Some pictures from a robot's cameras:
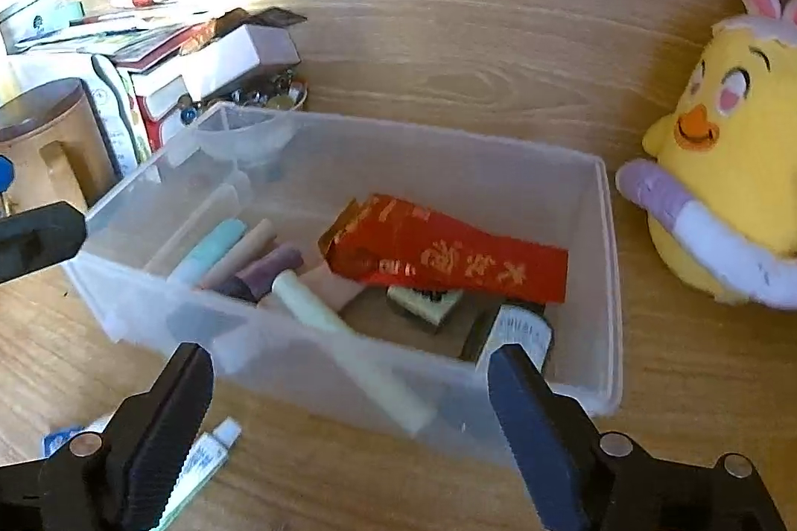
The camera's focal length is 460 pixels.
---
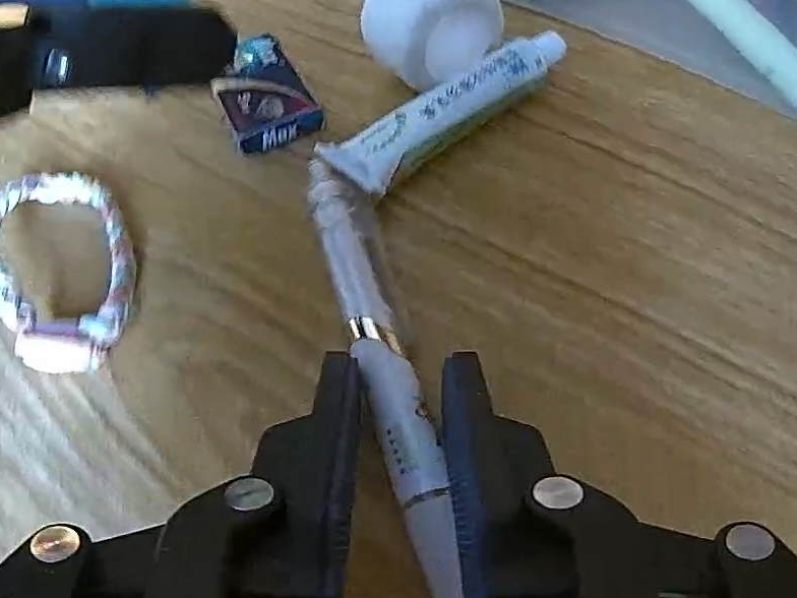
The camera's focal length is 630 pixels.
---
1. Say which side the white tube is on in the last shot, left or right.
right
